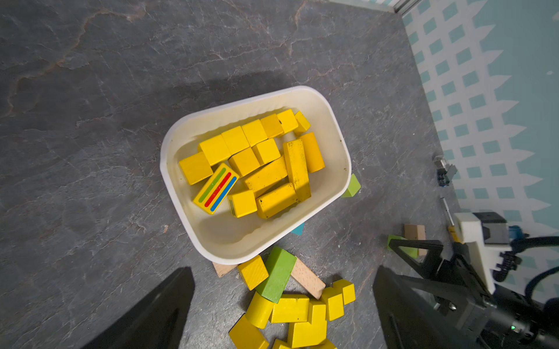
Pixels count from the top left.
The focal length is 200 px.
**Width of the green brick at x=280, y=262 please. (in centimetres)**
3.2

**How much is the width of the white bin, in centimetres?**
16.1

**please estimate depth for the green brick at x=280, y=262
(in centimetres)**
26.9

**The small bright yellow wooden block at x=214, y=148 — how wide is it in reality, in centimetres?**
2.9

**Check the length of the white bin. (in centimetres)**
24.3

